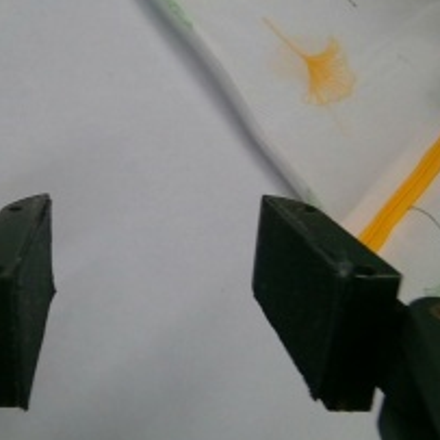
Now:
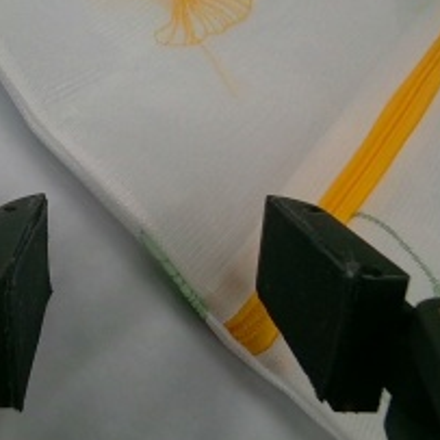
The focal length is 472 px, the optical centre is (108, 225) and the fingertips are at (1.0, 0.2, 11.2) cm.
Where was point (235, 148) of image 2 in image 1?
[344, 163]
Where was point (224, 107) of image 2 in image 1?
[338, 140]
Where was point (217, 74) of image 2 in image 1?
[334, 123]
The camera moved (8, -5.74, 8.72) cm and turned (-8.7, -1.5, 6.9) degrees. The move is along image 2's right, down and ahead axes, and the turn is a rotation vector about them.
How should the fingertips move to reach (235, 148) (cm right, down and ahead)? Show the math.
Match in image 1: (344, 163)
Lens distortion: small
Corrected for the turn = (344, 163) rotated by (8.7, 1.5, -6.9) degrees = (355, 56)
Parallax in x = 355 - 235 = 120 px
Pixels from centre = 355 - 108 = 247 px
Depth = (focal length · move right - pixels from centre · move ahead) / parallax = (472 · 8 - 247 · 8.72) / 120 = (3776 - 2153.84) / 120 = 1622.16 / 120 = 13.5 cm
Right of the camera = (x - centre x) · depth / focal length = (235 - 108) · 13.5 / 472 = 3.6 cm
Down from the camera = (y - centre y) · depth / focal length = (148 - 225) · 13.5 / 472 = -2.2 cm
From the fingertips = (right, down, depth) - fingertips = (3.6, -2.2, 13.5) - (1.0, 0.2, 11.2) = (2.6, -2.4, 2.3) cm
Between the fingers? no
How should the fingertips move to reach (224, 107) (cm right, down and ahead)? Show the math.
Match in image 1: (338, 140)
Lens distortion: small
Corrected for the turn = (338, 140) rotated by (8.7, 1.5, -6.9) degrees = (347, 32)
Parallax in x = 347 - 224 = 123 px
Pixels from centre = 347 - 108 = 239 px
Depth = (focal length · move right - pixels from centre · move ahead) / parallax = (472 · 8 - 239 · 8.72) / 123 = (3776 - 2084.08) / 123 = 1691.92 / 123 = 13.8 cm
Right of the camera = (x - centre x) · depth / focal length = (224 - 108) · 13.8 / 472 = 3.4 cm
Down from the camera = (y - centre y) · depth / focal length = (107 - 225) · 13.8 / 472 = -3.5 cm
From the fingertips = (right, down, depth) - fingertips = (3.4, -3.5, 13.8) - (1.0, 0.2, 11.2) = (2.4, -3.7, 2.6) cm
Between the fingers? no
